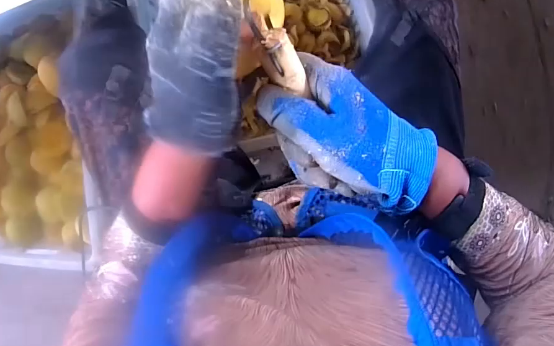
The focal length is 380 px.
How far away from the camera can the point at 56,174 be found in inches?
22.66

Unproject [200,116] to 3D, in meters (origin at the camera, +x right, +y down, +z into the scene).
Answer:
(-0.043, -0.032, 0.212)

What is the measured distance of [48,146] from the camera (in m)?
0.567

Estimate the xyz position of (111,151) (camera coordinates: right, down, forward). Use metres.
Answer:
(-0.171, -0.022, 0.370)

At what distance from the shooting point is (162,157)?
255 mm

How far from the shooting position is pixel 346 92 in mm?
234

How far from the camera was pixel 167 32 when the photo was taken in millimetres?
203

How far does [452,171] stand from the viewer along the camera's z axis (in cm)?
25.0

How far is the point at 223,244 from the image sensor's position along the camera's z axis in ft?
1.035

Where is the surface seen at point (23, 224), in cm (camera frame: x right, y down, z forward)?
(-49.5, 11.2, 63.1)

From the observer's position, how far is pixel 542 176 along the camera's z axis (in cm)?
76.9

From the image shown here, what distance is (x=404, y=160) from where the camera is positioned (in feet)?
0.775
